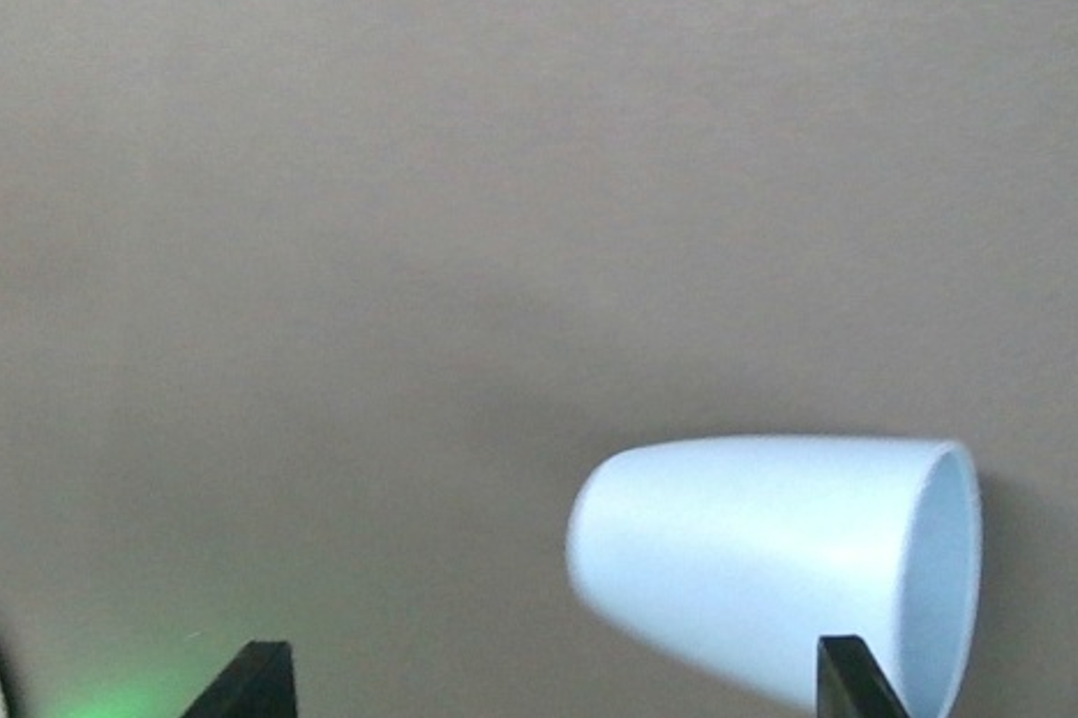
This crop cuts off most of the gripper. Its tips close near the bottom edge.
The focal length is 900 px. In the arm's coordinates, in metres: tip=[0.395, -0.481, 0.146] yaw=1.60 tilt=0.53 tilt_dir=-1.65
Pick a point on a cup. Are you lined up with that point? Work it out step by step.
Cup: at (730, 550)
Going straight down, the gripper lands at: (734, 582)
Error right in the picture ≈ -0.002 m
Error up in the picture ≈ 0.008 m
Picture right, in the arm's axes = (cos(yaw), sin(yaw)) = (cos(1.60), sin(1.60)) = (-0.029, 1.000)
Picture up, in the arm's axes = (-sin(yaw), cos(yaw)) = (-1.000, -0.029)
Move = error right × picture right + error up × picture up = -0.002 × (-0.029, 1.000) + 0.008 × (-1.000, -0.029) = (-0.008, -0.002) m
Target = tip + move = (0.395, -0.481) + (-0.008, -0.002) = (0.387, -0.483) m
Distance to move = √((-0.008)² + (-0.002)²) = 0.008 m
Lined up (within 0.02 m)? 0.008 < 0.02, so yes
